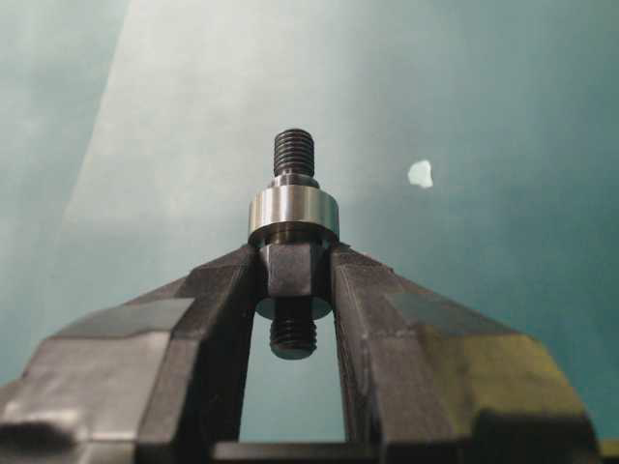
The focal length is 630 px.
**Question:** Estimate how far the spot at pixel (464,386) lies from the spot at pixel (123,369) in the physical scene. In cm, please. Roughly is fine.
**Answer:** 4 centimeters

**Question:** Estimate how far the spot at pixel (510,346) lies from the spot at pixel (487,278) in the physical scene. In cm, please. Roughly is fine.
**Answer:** 19 centimeters

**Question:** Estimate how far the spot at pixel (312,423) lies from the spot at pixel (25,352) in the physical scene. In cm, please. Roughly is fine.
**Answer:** 13 centimeters

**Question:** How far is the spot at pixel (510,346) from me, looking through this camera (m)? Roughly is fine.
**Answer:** 0.08 meters

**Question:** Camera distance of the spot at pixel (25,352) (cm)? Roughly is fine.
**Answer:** 26 centimeters

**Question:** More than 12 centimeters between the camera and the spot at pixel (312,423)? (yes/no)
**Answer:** yes

